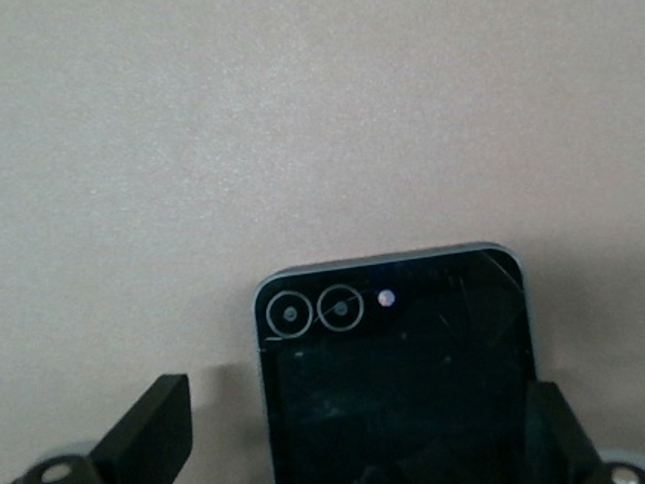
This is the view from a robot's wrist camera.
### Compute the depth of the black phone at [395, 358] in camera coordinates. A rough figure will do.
about 6 inches

